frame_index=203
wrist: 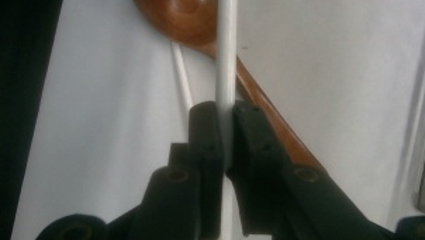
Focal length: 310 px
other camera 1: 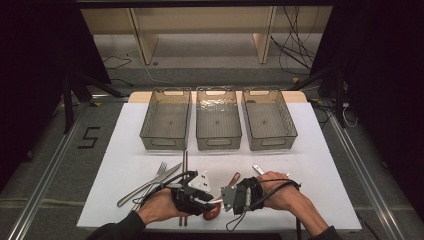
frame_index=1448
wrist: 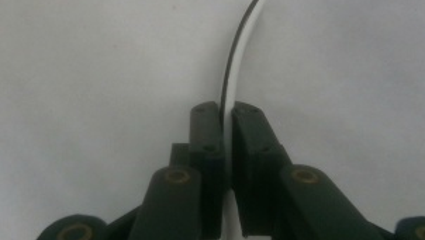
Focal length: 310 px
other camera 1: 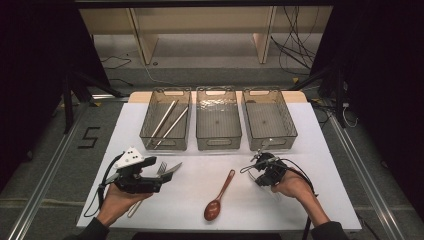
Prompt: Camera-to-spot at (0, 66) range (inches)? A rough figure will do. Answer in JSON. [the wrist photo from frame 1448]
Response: {"value_in": 5}

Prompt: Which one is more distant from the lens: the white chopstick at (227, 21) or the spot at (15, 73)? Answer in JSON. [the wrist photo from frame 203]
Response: {"value": "spot at (15, 73)"}

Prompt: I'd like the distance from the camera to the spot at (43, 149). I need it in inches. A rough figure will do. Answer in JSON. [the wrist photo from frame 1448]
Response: {"value_in": 5}

